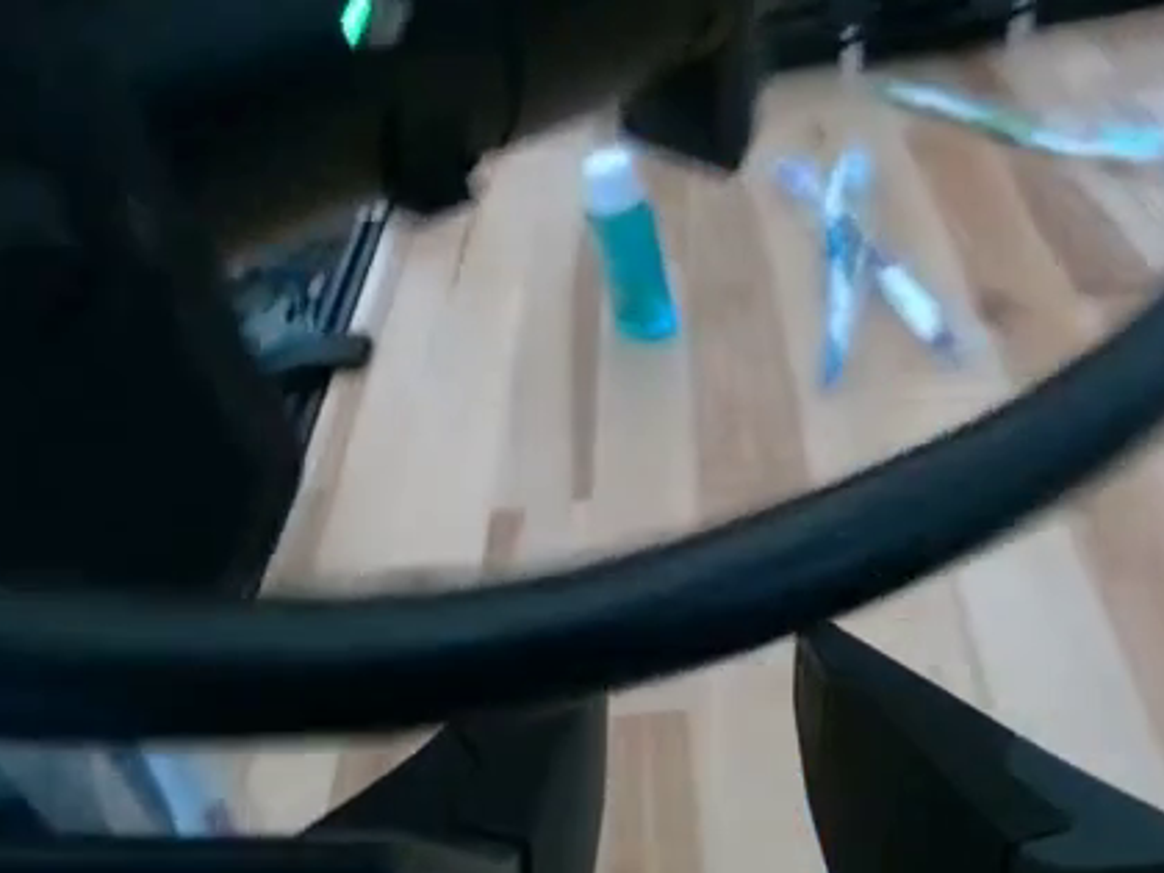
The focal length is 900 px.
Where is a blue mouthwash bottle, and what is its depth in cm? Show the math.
Position in the image: (624, 225)
Opposite edges: (604, 151), (652, 339)
Span in the image = sqrt((652 - 604)^2 + (339 - 151)^2) = 194 px
Actual span: about 9.0 cm
Depth = focal length * actual span / span in the image = 900 * 9.0 / 194 = 41.8 cm
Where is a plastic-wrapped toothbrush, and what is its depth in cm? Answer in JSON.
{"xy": [907, 295], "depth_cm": 41.5}
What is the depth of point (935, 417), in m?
0.37
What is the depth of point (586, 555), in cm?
35.7
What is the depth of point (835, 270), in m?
0.44
